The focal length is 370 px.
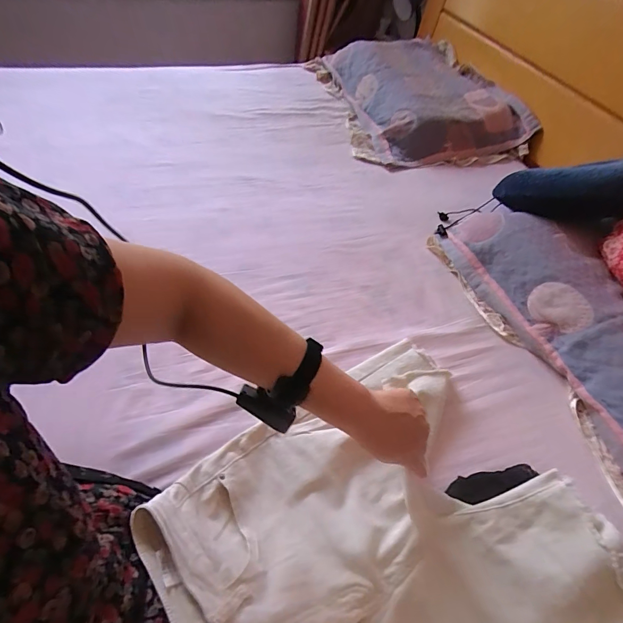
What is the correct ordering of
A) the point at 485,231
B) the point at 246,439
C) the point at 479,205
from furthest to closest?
the point at 479,205, the point at 485,231, the point at 246,439

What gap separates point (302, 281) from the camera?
28.99 inches

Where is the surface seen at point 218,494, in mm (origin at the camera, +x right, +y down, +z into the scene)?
(-113, 222, 452)

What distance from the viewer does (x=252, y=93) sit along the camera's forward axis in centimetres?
127.3

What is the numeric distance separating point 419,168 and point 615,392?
71.8cm

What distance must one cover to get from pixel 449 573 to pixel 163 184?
0.93 m

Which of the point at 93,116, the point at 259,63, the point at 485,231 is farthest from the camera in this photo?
the point at 259,63

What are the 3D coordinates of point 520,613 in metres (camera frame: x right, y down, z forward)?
(0.229, 0.330, 0.408)

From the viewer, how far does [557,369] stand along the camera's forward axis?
636 mm

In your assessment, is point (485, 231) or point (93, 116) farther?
point (93, 116)

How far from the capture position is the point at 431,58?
126.3cm

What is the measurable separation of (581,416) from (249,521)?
1.746ft

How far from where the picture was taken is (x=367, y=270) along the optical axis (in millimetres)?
770

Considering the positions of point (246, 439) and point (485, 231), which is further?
point (485, 231)

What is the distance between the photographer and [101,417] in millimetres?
540

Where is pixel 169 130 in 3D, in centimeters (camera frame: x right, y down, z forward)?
(-41.4, -52.7, 108.5)

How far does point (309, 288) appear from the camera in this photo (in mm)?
728

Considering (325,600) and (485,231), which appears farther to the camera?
(485,231)

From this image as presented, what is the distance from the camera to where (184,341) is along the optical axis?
0.36 metres

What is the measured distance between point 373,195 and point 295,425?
24.89 inches

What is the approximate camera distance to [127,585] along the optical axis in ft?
1.08

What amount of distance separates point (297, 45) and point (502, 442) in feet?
5.89

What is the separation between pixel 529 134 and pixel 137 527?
126.2 cm
